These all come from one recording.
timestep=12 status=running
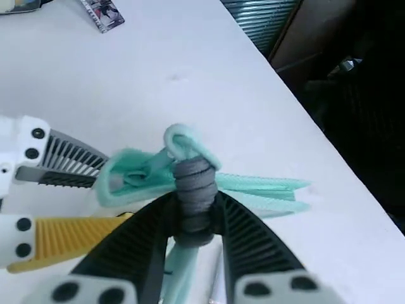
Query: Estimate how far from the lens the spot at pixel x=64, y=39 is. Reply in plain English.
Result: Looks like 0.406 m.
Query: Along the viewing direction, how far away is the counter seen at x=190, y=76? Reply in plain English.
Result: I'd estimate 0.454 m.
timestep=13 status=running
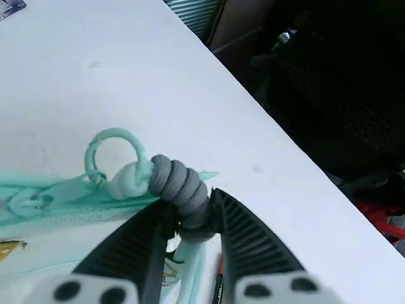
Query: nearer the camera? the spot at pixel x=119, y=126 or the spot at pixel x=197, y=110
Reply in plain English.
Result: The spot at pixel x=119, y=126 is nearer.
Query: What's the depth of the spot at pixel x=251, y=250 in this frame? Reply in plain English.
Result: The spot at pixel x=251, y=250 sits about 0.096 m away.
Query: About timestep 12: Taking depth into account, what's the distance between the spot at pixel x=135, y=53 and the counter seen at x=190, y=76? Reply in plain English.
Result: That's roughly 0.089 m.
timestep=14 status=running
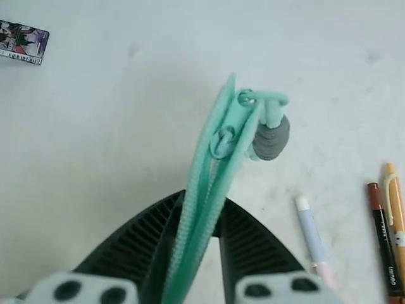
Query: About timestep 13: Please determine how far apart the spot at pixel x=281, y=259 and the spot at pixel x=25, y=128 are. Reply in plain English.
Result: It comes to 0.330 m.
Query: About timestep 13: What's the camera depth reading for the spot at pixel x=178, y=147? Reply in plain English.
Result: 0.386 m from the camera.
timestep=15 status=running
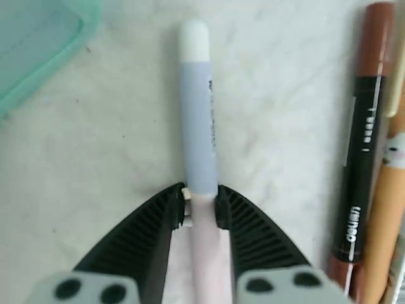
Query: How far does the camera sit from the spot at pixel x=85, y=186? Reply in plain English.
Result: Estimated at 0.132 m.
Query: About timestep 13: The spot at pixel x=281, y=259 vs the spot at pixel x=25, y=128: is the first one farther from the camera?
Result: No
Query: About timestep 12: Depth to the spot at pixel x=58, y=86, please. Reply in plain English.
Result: It's roughly 0.370 m from the lens.
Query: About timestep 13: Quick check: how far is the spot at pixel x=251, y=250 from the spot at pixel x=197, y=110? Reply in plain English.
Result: The distance is about 0.345 m.
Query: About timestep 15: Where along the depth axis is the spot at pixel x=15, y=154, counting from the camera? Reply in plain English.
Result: Approximately 0.129 m.
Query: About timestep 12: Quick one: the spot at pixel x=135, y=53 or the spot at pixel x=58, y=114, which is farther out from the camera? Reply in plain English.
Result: It's the spot at pixel x=135, y=53.
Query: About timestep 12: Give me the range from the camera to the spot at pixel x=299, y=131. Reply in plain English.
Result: 0.477 m.
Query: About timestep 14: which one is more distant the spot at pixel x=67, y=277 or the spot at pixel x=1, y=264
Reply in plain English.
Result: Looks like the spot at pixel x=1, y=264.
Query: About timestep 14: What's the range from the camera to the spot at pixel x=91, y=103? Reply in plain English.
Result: It's roughly 0.354 m from the lens.
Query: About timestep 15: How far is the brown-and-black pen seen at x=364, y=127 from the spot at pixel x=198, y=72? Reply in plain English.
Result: My estimate is 0.077 m.
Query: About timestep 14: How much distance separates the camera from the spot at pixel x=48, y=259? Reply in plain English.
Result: Close to 0.318 m.
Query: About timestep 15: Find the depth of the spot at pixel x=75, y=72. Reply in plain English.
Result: It's roughly 0.123 m from the lens.
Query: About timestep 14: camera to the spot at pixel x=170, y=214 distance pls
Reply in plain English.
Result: The depth is 0.112 m.
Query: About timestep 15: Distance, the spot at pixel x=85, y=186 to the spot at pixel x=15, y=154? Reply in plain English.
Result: Around 0.034 m.
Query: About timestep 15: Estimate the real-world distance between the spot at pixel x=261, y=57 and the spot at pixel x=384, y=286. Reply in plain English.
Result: That's roughly 0.127 m.
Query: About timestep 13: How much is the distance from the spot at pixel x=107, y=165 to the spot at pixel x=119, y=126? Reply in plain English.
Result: Best guess: 0.057 m.
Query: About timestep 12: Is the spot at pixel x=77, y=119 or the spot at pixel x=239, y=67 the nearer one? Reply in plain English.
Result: The nearer one is the spot at pixel x=77, y=119.
